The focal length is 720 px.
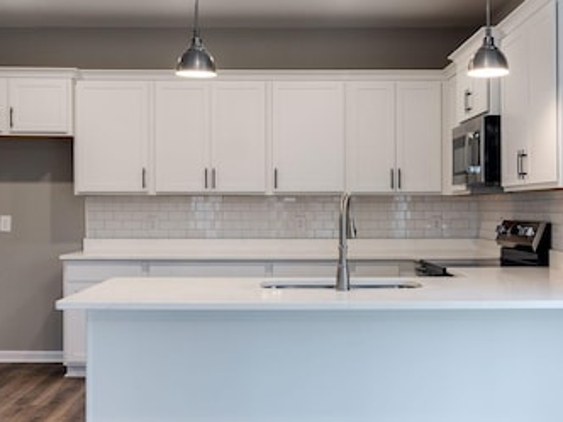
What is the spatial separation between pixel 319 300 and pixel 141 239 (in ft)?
10.5

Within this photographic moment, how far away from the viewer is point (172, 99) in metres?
5.24

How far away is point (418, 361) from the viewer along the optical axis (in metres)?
2.86

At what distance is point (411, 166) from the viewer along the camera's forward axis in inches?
207

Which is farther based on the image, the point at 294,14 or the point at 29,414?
the point at 294,14

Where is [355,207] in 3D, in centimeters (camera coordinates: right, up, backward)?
(57, 3, -557)

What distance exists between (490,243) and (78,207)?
315 cm

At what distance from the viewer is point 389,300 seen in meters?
2.60

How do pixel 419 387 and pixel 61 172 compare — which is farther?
pixel 61 172

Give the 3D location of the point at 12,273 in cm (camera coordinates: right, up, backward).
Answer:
(-210, -49, -563)

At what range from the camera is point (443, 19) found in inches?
210

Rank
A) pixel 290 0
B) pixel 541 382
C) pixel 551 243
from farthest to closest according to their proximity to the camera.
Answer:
1. pixel 290 0
2. pixel 551 243
3. pixel 541 382

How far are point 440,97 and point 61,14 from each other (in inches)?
110

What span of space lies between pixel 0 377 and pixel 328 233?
2.61 m

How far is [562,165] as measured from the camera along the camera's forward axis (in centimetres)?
312

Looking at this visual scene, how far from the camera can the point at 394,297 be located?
2.66 m

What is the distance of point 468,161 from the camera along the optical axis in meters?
4.18

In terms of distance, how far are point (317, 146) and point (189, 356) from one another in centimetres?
267

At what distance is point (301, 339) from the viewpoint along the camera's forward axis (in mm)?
2870

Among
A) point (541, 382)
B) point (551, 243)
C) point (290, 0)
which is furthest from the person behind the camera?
point (290, 0)

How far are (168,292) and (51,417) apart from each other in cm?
180

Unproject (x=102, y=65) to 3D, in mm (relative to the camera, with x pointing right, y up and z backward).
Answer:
(-1377, 1123, -5579)

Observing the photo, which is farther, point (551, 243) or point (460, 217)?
point (460, 217)
